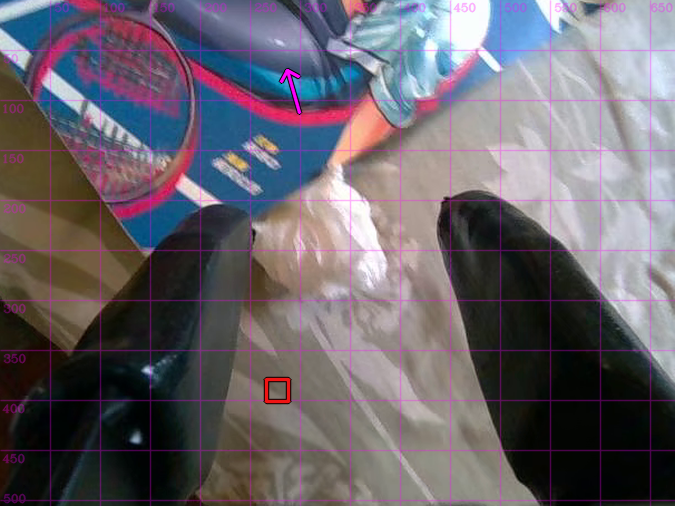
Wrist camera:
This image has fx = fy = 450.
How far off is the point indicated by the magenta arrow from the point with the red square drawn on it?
0.112 metres
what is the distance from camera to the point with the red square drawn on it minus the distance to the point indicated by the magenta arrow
0.025 metres
